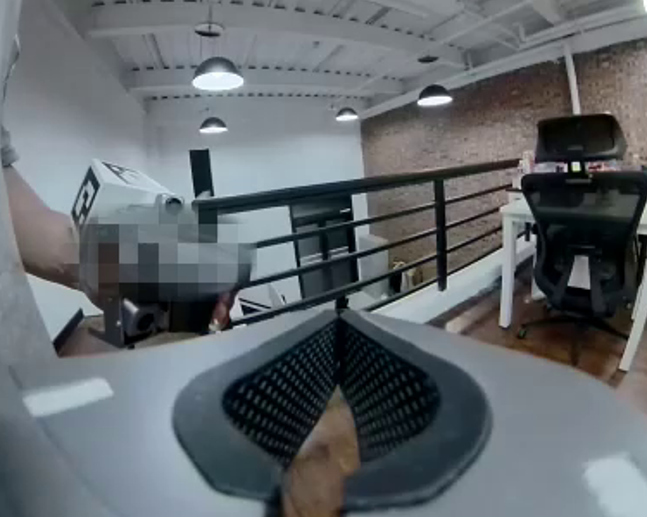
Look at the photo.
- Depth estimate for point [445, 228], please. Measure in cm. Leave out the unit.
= 161
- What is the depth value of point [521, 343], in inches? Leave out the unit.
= 49
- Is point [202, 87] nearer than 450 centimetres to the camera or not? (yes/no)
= Yes.
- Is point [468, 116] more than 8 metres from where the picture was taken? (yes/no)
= No.
